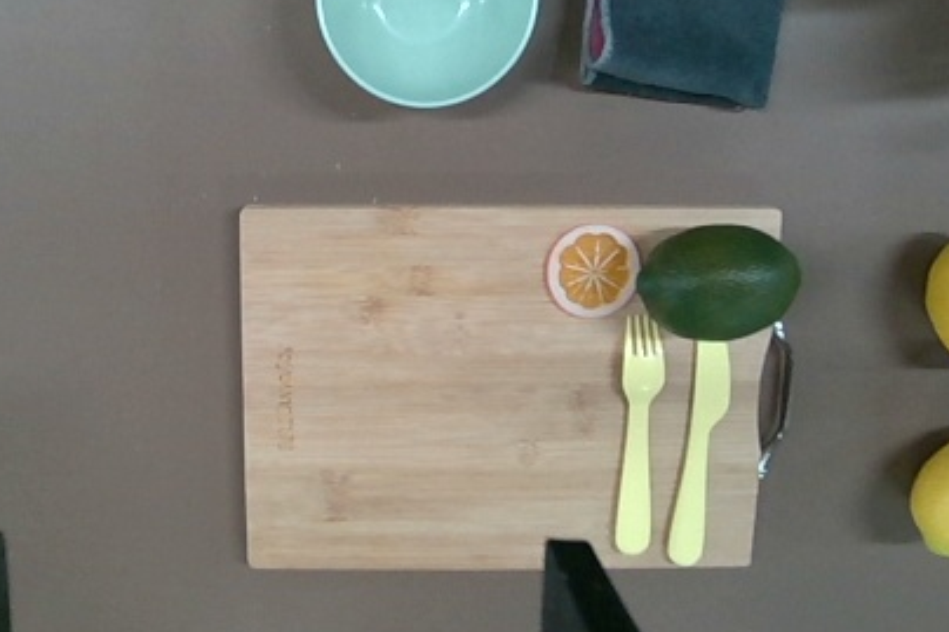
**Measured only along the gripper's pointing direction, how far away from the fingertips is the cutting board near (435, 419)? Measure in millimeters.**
403 mm.

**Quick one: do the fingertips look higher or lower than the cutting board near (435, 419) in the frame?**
Lower.

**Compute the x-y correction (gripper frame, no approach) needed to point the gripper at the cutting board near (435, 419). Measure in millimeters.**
73 mm right, then 108 mm down.

